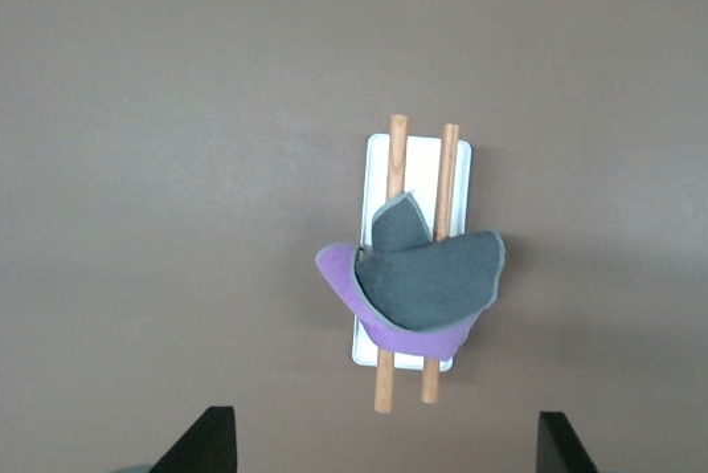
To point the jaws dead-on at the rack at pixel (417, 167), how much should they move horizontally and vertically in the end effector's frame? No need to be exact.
It's 1 centimeter right and 11 centimeters up.

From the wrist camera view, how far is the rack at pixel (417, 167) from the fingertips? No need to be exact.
I estimate 39 centimeters.

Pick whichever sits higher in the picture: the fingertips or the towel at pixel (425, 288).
In the picture, the towel at pixel (425, 288) appears higher than the fingertips.

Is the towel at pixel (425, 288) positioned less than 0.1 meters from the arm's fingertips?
No.

